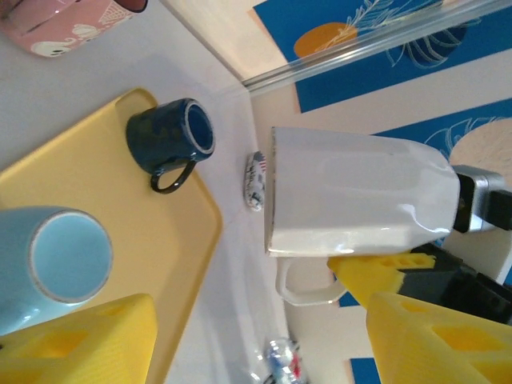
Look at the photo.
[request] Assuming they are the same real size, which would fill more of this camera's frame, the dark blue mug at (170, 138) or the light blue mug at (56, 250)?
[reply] the light blue mug
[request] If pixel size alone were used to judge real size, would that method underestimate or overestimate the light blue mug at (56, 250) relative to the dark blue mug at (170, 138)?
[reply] overestimate
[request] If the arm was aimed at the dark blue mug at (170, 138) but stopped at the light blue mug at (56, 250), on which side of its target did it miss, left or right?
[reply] left
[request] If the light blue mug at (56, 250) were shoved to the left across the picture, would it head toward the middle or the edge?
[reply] the edge
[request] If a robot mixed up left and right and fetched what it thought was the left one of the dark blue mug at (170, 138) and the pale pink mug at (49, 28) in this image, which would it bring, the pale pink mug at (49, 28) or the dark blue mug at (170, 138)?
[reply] the dark blue mug
